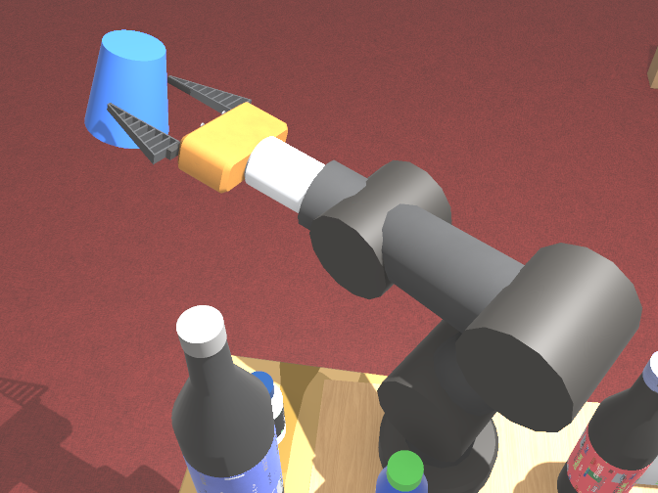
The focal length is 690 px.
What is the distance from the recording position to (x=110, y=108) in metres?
0.666

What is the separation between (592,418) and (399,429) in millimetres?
169

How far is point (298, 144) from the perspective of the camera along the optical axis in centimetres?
248.0

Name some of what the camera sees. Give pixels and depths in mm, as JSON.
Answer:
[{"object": "cup", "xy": [128, 85], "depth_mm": 669}, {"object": "bottle", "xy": [223, 414], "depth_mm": 497}]

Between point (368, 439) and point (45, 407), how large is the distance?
1.339 meters

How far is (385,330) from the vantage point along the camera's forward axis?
1.944 metres

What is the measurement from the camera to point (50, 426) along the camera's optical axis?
1.764 m

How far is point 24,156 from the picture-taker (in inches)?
96.19

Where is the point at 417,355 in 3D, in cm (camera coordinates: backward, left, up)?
(-59.0, -7.6, -9.4)

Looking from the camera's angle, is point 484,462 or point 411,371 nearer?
point 411,371

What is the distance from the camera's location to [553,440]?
0.712m

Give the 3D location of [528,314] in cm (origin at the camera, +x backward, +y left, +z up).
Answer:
(-43.5, -12.7, -4.3)

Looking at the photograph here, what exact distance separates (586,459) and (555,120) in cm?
216.6

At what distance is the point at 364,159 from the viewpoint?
2.423 m

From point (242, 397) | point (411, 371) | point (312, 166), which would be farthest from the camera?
point (312, 166)

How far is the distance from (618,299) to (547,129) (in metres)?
2.220

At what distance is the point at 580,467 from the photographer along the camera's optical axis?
616mm
